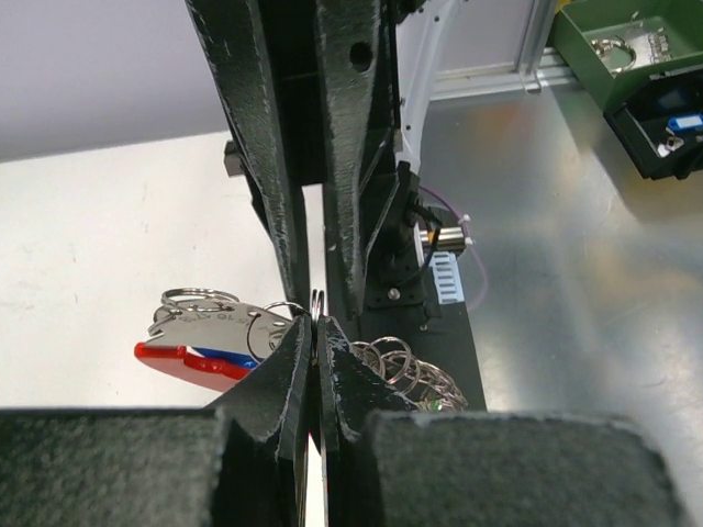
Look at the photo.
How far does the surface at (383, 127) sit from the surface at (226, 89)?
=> Best guess: 6.1 cm.
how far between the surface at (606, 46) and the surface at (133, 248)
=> Close to 78.6 cm.
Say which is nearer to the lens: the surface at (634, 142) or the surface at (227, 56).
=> the surface at (227, 56)
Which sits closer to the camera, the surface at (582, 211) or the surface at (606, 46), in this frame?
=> The surface at (582, 211) is closest.
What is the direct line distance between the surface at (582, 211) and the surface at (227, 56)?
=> Around 58.8 cm.
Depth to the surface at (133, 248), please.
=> Around 65.9 cm.
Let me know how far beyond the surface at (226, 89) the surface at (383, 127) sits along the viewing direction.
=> Roughly 3.1 cm farther from the camera.
